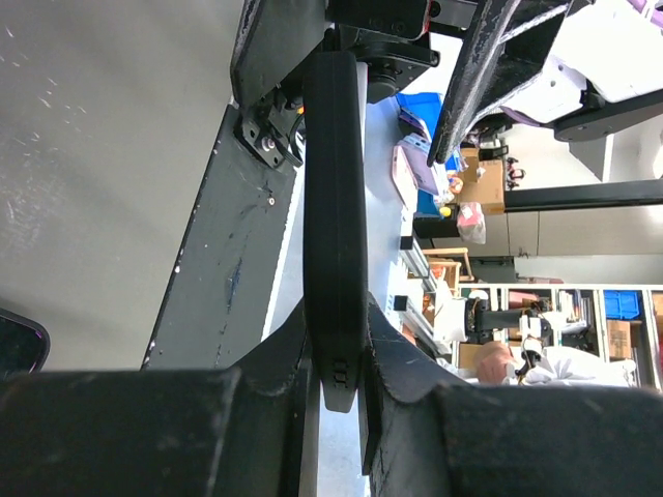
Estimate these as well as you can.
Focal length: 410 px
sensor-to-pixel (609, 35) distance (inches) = 12.5
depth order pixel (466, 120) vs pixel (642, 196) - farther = pixel (642, 196)
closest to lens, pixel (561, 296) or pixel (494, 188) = pixel (561, 296)
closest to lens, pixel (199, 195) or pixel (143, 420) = pixel (143, 420)
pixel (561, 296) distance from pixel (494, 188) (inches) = 49.3
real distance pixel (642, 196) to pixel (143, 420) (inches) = 197.8
